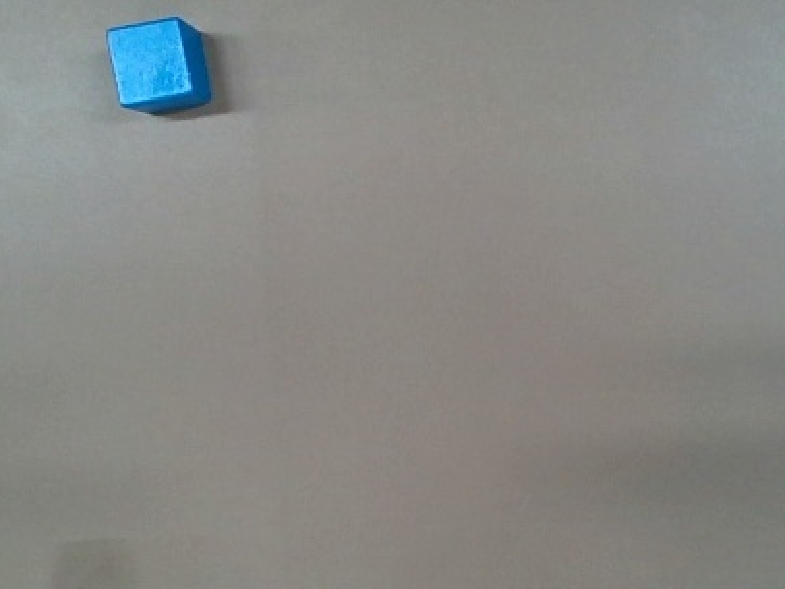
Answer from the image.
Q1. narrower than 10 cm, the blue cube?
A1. Yes

